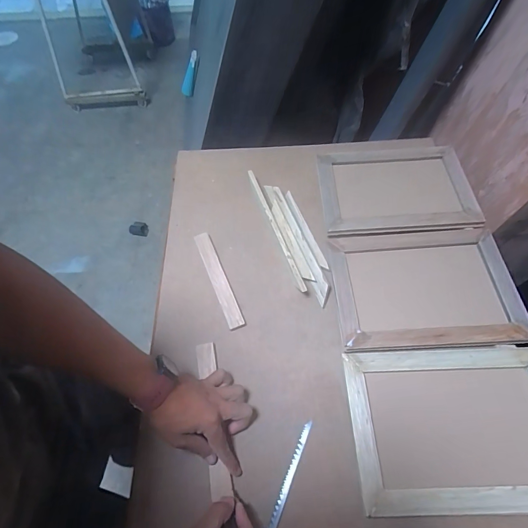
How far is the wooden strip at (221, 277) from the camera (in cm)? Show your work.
Endpoints: (201, 234), (238, 328)
Actual span ~ 18.5 cm
Span in pixels = sqrt((238 - 201)**2 + (328 - 234)**2) = 101 px
Focal length ~ 330 px
Distance = focal length * actual span / span in pixels = 330 * 18.5 / 101 = 60.4 cm
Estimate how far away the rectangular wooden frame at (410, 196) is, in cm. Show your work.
Endpoints: (321, 197), (472, 188)
Actual span ~ 30.7 cm
Span in pixels = sqrt((472 - 321)**2 + (197 - 188)**2) = 151 px
Distance = focal length * actual span / span in pixels = 330 * 30.7 / 151 = 67.1 cm
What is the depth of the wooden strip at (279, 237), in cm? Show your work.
Endpoints: (249, 170), (304, 293)
Actual span ~ 25.8 cm
Span in pixels = sqrt((304 - 249)**2 + (293 - 170)**2) = 135 px
Distance = focal length * actual span / span in pixels = 330 * 25.8 / 135 = 63.1 cm
